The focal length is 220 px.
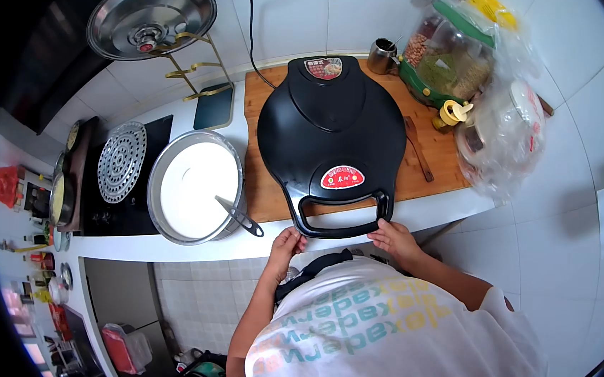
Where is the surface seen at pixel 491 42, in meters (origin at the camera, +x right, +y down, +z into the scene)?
(0.434, -0.348, 0.275)

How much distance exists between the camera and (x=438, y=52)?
1.433 ft

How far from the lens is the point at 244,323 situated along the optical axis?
1.101ft

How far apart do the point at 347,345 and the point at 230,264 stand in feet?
4.198

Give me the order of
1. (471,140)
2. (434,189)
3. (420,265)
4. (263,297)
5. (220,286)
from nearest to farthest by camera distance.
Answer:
(420,265) → (263,297) → (471,140) → (434,189) → (220,286)

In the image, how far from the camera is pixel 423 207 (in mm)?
531

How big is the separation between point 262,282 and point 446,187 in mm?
540

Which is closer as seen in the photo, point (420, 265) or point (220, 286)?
point (420, 265)

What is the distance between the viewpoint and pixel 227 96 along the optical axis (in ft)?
2.178

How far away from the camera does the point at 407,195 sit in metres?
0.524

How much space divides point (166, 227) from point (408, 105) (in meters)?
0.769

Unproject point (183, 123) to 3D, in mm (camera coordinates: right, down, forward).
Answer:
(-421, -225, 669)

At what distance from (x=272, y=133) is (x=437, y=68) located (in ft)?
1.494

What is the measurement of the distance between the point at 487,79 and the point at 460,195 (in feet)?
1.176

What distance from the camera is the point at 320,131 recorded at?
44.8 centimetres

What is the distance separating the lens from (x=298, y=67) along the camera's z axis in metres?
0.496

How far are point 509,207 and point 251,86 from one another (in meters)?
0.935

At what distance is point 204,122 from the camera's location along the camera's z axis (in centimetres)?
65.4

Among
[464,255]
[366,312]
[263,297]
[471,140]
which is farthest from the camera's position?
[464,255]

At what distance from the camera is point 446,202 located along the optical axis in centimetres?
53.6

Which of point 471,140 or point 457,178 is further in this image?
point 457,178

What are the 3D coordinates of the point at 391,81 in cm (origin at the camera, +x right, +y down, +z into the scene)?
(28.8, -35.4, 61.8)
